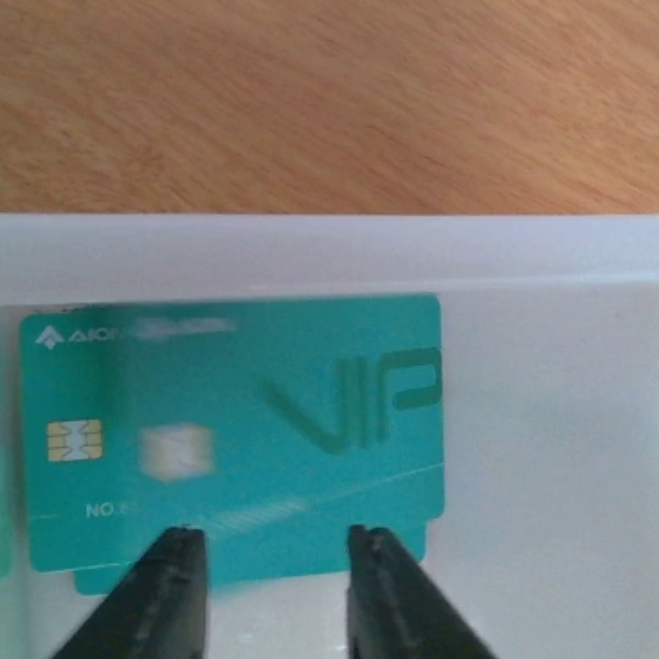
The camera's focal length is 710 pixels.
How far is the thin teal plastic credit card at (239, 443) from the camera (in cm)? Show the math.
Real span ~ 9.5 cm
Opposite edges: (24, 453), (441, 435)
Apparent span = sqrt((441 - 24)**2 + (453 - 435)**2) = 417 px
Depth = focal length * real span / apparent span = 710 * 9.5 / 417 = 16.2 cm
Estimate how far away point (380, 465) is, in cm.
16.6
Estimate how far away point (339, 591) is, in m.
0.175
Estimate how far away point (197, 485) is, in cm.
15.4
